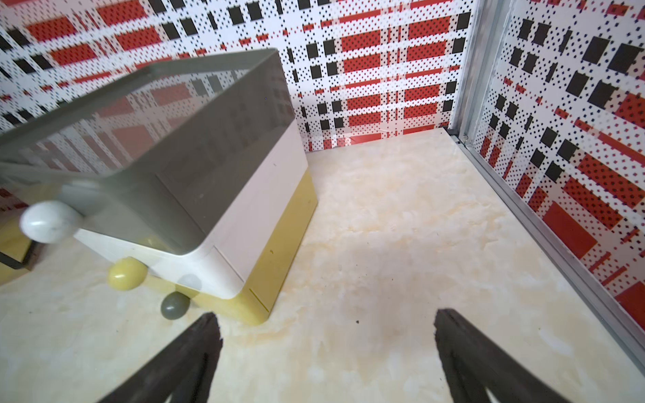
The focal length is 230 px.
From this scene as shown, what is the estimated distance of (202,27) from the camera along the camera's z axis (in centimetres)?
37.1

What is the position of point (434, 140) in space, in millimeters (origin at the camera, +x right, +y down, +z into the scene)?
(227, -115, 461)

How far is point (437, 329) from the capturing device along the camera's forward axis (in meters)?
0.10

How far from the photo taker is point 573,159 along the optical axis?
0.28 meters

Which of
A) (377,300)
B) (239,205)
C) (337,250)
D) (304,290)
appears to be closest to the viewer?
(239,205)

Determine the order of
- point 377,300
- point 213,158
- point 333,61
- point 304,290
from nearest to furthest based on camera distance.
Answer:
point 213,158 → point 377,300 → point 304,290 → point 333,61

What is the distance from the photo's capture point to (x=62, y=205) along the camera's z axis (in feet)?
0.56

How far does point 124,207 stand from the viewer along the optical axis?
0.15m

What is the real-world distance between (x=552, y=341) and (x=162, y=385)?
0.32 meters

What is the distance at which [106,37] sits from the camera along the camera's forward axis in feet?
1.23

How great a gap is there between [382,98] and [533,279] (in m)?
0.36

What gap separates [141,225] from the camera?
16.2 centimetres

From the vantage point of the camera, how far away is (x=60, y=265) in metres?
0.41

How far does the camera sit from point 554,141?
0.981 ft

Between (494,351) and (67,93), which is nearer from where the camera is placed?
(494,351)

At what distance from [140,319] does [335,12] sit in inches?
20.08

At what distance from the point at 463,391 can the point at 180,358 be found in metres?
0.10

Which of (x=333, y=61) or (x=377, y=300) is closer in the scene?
(x=377, y=300)

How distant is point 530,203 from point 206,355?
45.8 centimetres

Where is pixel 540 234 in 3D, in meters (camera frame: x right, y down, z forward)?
(0.313, 0.044, 0.325)

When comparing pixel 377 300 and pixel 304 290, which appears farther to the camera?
pixel 304 290

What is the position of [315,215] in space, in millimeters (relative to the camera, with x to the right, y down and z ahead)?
(-11, 21, 383)

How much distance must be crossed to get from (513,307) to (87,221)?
1.353 feet
